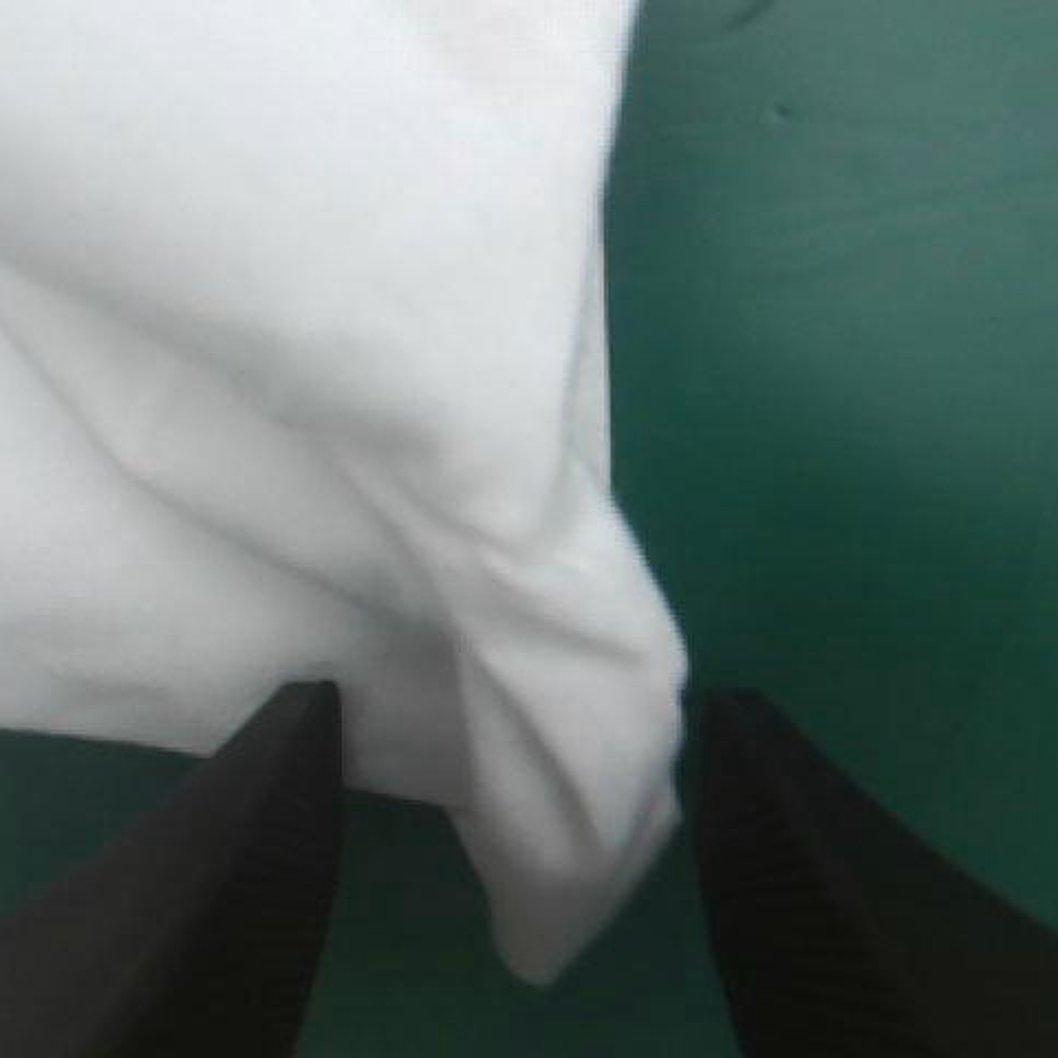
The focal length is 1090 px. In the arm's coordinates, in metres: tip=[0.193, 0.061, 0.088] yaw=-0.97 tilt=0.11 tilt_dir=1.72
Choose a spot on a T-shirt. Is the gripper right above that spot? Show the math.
T-shirt: pixel (565, 838)
Spot straight below the gripper: (518, 764)
Offset right in the image ≈ 0.006 m
Offset up in the image ≈ -0.003 m
Image right, in the arm's axes = (cos(yaw), sin(yaw)) = (cos(-0.97), sin(-0.97)) = (0.565, -0.825)
Image up, in the arm's axes = (-sin(yaw), cos(yaw)) = (0.825, 0.565)
Move = offset right × image right + offset up × image up = 0.006 × (0.565, -0.825) + (-0.003) × (0.825, 0.565) = (0.001, -0.007) m
New position = tip + move = (0.193, 0.061) + (0.001, -0.007) = (0.194, 0.054) m
Length of the move = √(0.001² + (-0.007)²) = 0.007 m
Lined up (within 0.02 m)? 0.007 < 0.02, so yes
